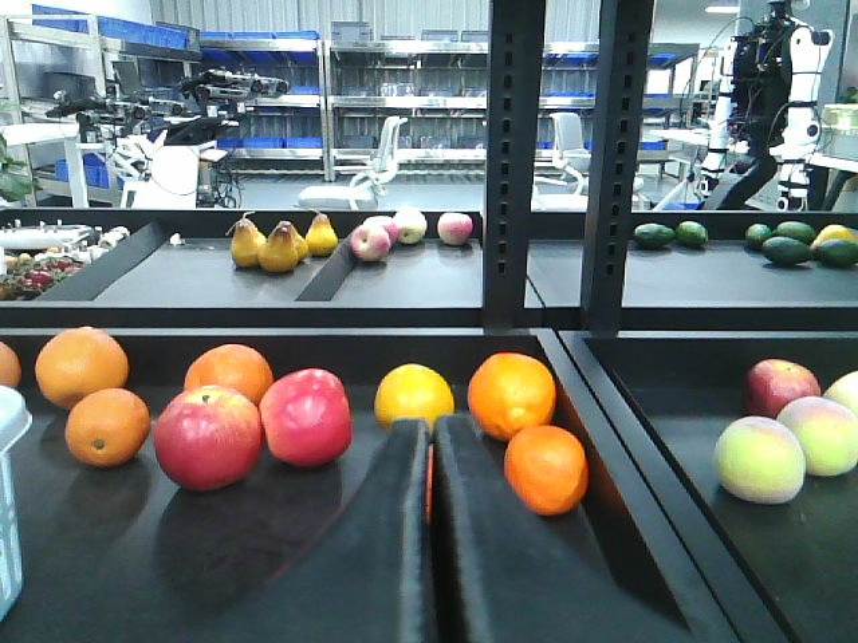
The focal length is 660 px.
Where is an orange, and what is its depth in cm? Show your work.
Position in the image: (546, 469)
Edges: (546, 425), (546, 515)
Apparent span = 515 - 425 = 90 px
True span ≈ 7.5 cm
Distance = focal length · true span / apparent span = 660 · 7.5 / 90 = 55.0 cm
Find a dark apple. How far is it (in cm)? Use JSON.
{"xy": [775, 382], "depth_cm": 73.7}
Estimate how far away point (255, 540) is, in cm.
54.8
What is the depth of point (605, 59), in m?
0.760
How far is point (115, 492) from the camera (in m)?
0.608
